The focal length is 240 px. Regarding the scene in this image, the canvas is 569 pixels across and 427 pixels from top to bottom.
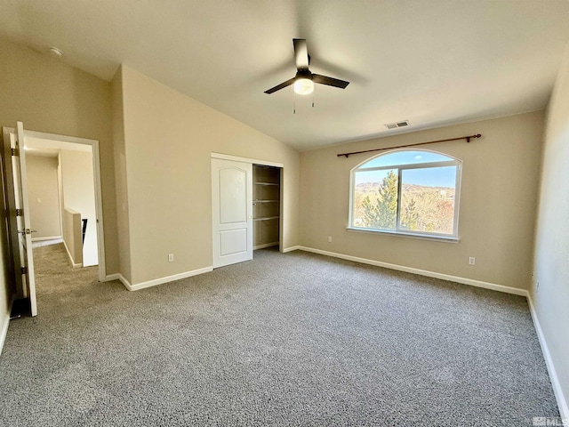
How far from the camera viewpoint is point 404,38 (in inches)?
84.6

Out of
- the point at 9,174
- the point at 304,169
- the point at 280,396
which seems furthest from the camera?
the point at 304,169

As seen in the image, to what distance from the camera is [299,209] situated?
5875 millimetres

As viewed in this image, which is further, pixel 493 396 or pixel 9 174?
pixel 9 174

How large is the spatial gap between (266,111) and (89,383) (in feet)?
12.5

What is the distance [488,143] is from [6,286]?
6.35 metres

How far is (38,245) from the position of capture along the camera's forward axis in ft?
20.4

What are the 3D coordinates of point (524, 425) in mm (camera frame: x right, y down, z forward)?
(1416, 1253, 1405)

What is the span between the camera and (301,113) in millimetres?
3846

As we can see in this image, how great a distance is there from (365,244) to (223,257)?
2782 millimetres

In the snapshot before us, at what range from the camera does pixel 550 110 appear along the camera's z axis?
2.68 metres

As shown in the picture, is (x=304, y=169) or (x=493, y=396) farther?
(x=304, y=169)

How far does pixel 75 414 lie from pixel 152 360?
1.74ft

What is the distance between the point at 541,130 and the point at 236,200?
456cm

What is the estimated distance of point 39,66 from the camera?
3039mm

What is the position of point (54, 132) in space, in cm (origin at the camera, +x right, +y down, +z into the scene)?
(-307, -109, 318)

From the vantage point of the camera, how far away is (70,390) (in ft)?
5.33

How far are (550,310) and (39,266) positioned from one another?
7190mm

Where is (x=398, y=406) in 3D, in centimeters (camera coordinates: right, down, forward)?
(73, 124, 152)

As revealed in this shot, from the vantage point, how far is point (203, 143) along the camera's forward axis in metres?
3.95

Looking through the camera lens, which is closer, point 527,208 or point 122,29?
point 122,29

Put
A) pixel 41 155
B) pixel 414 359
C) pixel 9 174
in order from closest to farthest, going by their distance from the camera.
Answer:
pixel 414 359, pixel 9 174, pixel 41 155

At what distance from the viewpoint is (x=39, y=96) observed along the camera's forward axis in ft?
10.0
